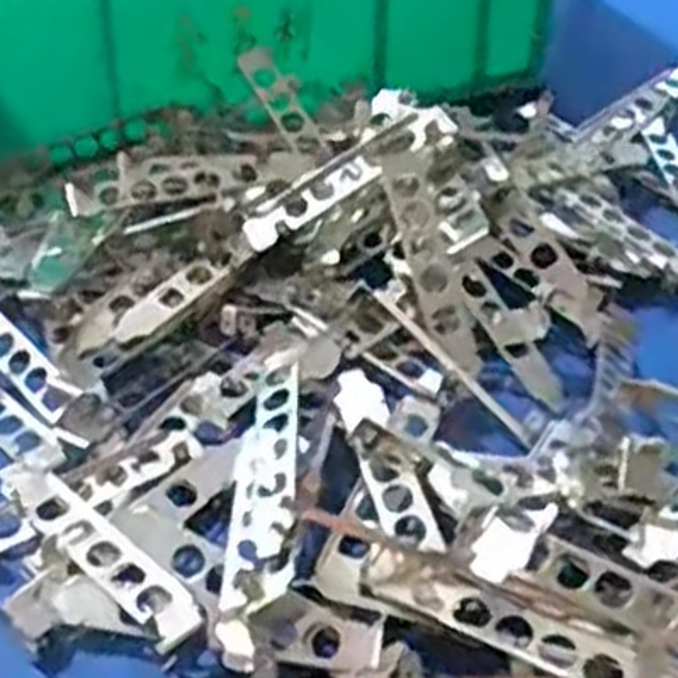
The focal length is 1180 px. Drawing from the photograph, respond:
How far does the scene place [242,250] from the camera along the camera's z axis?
0.565 meters

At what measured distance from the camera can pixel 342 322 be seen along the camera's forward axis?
0.540 meters

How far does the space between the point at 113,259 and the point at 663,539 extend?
0.281 metres

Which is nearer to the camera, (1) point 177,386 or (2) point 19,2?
(1) point 177,386

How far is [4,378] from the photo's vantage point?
1.728 ft

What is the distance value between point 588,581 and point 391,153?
22.7 centimetres

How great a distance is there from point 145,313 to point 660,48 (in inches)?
18.27

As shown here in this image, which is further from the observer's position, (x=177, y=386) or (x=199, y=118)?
(x=199, y=118)

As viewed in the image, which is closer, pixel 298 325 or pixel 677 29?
pixel 298 325

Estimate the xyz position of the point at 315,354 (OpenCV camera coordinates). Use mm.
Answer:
(-11, 7, 517)

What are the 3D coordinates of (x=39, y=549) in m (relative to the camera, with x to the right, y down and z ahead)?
(-0.112, 0.079, 0.438)

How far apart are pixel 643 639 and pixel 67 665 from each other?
19.7 centimetres

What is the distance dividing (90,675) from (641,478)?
212 mm

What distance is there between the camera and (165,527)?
17.59 inches

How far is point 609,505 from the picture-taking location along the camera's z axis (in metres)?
0.441

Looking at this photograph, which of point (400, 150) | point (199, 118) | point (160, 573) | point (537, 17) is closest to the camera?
point (160, 573)

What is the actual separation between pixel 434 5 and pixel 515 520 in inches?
14.65

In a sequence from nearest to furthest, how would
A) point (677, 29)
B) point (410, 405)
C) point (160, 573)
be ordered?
point (160, 573), point (410, 405), point (677, 29)

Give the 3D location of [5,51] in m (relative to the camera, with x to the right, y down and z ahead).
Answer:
(-0.178, -0.153, 0.613)

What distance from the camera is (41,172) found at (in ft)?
2.091

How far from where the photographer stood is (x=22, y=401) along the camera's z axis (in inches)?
20.33

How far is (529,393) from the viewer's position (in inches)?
20.66

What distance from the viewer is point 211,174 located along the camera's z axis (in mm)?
578
